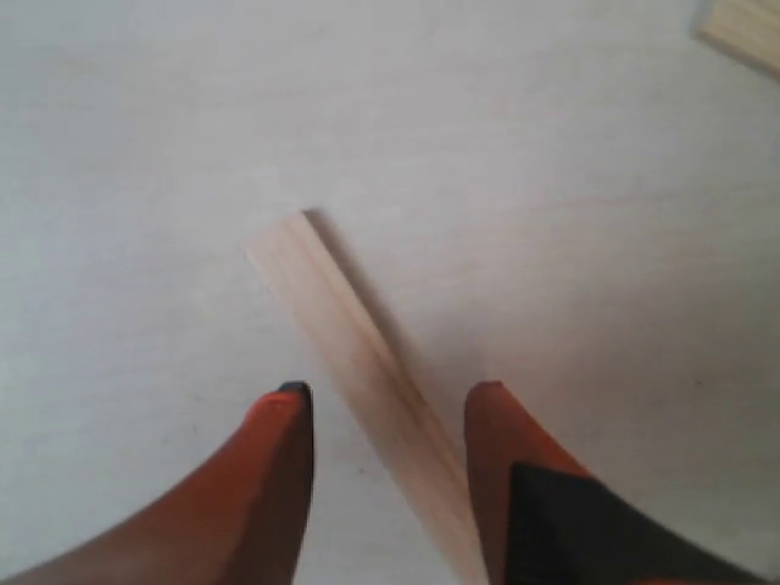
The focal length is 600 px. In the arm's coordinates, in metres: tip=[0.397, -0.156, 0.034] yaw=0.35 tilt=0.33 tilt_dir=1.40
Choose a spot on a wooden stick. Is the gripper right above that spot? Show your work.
Wooden stick: pixel (296, 265)
Going straight down, the gripper lands at: (369, 375)
Error right in the image: about -0.019 m
Error up in the image: about 0.029 m
Image right, in the arm's axes = (cos(yaw), sin(yaw)) = (cos(0.35), sin(0.35)) = (0.939, 0.343)
Image up, in the arm's axes = (-sin(yaw), cos(yaw)) = (-0.343, 0.939)
Move = error right * image right + error up * image up = -0.019 * (0.939, 0.343) + 0.029 * (-0.343, 0.939) = (-0.028, 0.021) m
Target = tip + move = (0.397, -0.156) + (-0.028, 0.021) = (0.369, -0.135) m
Length of the move = sqrt((-0.028)^2 + 0.021^2) = 0.035 m
Lined up (within 0.02 m)? 0.035 >= 0.02, so no
